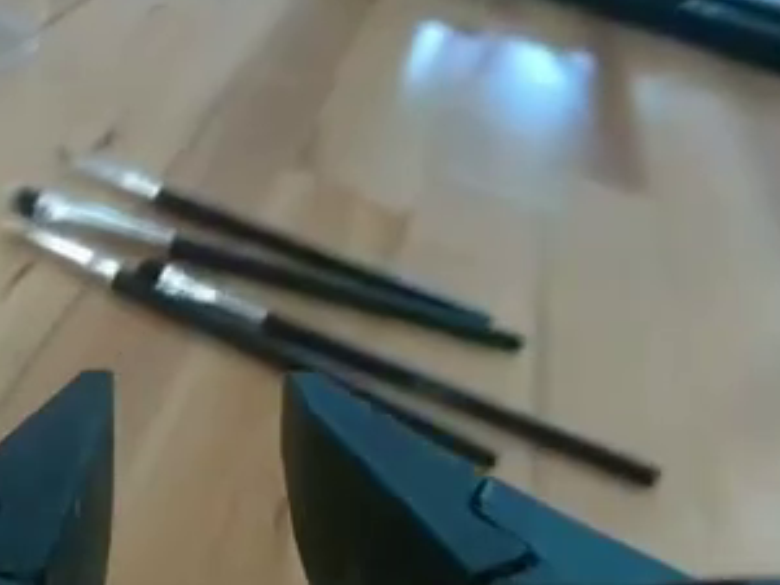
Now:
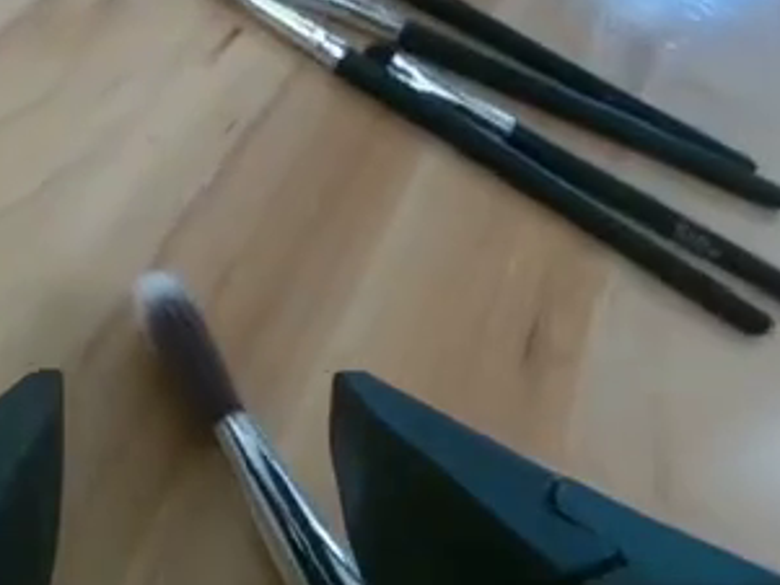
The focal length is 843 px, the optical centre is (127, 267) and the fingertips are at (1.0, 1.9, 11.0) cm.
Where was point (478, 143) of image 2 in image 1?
[237, 334]
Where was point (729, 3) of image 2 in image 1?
[481, 173]
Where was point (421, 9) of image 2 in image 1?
[193, 221]
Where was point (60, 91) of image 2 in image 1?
out of view
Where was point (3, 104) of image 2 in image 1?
out of view
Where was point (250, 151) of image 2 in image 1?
[35, 370]
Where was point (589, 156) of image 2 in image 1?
[336, 331]
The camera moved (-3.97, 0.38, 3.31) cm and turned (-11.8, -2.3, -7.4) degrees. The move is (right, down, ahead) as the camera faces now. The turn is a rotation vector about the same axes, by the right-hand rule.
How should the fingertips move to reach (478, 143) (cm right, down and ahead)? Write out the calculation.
Match in image 1: (237, 334)
Lens distortion: small
Corrected for the turn = (237, 334) rotated by (11.8, 2.3, 7.4) degrees = (274, 176)
Parallax in x = 274 - 478 = -204 px
Pixels from centre = 274 - 127 = 147 px
Depth = (focal length · move right - pixels from centre · move ahead) / parallax = (843 · (-3.97) - 147 · 3.31) / (-204) = (-3346.71 - 486.57) / (-204) = -3833.28 / (-204) = 18.8 cm
Right of the camera = (x - centre x) · depth / focal length = (478 - 127) · 18.8 / 843 = 7.8 cm
Down from the camera = (y - centre y) · depth / focal length = (143 - 267) · 18.8 / 843 = -2.8 cm
From the fingertips = (right, down, depth) - fingertips = (7.8, -2.8, 18.8) - (1.0, 1.9, 11.0) = (6.8, -4.7, 7.8) cm
Between the fingers? no
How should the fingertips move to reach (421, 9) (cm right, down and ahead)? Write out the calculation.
Match in image 1: (193, 221)
Lens distortion: small
Corrected for the turn = (193, 221) rotated by (11.8, 2.3, 7.4) degrees = (247, 54)
Parallax in x = 247 - 421 = -174 px
Pixels from centre = 247 - 127 = 120 px
Depth = (focal length · move right - pixels from centre · move ahead) / parallax = (843 · (-3.97) - 120 · 3.31) / (-174) = (-3346.71 - 397.2) / (-174) = -3743.91 / (-174) = 21.5 cm
Right of the camera = (x - centre x) · depth / focal length = (421 - 127) · 21.5 / 843 = 7.5 cm
Down from the camera = (y - centre y) · depth / focal length = (9 - 267) · 21.5 / 843 = -6.6 cm
From the fingertips = (right, down, depth) - fingertips = (7.5, -6.6, 21.5) - (1.0, 1.9, 11.0) = (6.5, -8.5, 10.5) cm
Between the fingers? no
